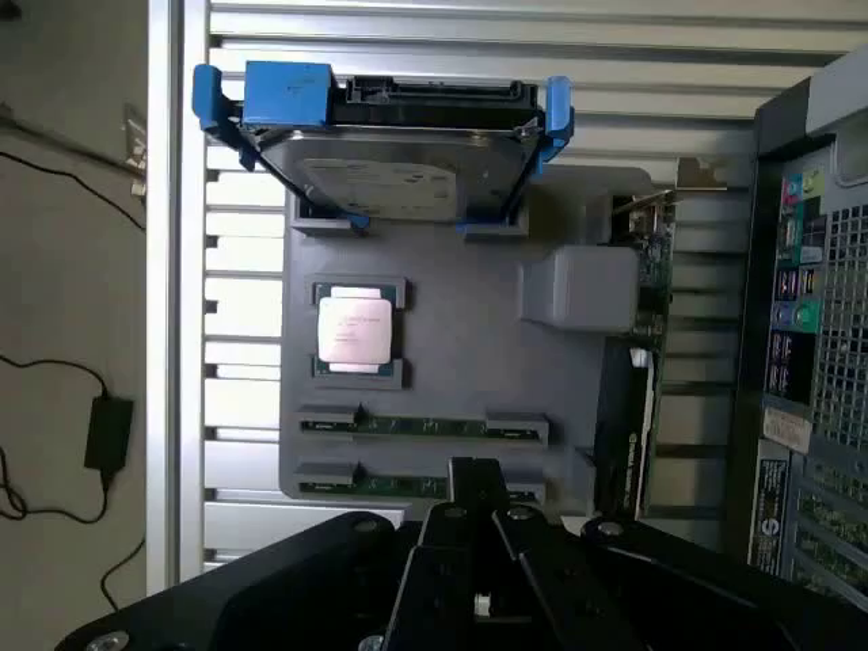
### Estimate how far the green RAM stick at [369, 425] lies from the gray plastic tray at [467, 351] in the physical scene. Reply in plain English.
Taking depth into account, the gray plastic tray at [467, 351] and the green RAM stick at [369, 425] are 7.3 cm apart.

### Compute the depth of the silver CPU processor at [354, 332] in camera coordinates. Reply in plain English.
The silver CPU processor at [354, 332] sits 30.9 cm from the camera.

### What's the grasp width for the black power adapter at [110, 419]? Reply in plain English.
The real-world width of the black power adapter at [110, 419] is close to 10.7 cm.

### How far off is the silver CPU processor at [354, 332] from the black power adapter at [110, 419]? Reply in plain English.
Going straight from the black power adapter at [110, 419] to the silver CPU processor at [354, 332] covers 132.4 cm.

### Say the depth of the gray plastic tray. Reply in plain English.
The gray plastic tray is at a depth of 32.1 cm.

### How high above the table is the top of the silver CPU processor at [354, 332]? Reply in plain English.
Measured up from the table, the highest point of the silver CPU processor at [354, 332] is at 2.4 cm.

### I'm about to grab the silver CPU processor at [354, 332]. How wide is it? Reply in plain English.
The width across the silver CPU processor at [354, 332] works out to 4.3 cm.

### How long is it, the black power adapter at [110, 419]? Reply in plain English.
The physical length of the black power adapter at [110, 419] comes to roughly 23.6 cm.

